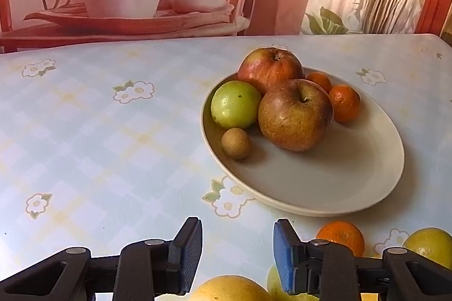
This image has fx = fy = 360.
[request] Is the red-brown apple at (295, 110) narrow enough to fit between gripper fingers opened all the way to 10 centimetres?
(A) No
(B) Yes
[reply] (B)
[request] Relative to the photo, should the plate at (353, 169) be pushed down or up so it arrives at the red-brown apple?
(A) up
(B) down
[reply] (A)
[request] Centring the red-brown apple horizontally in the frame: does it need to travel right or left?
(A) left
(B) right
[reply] (A)
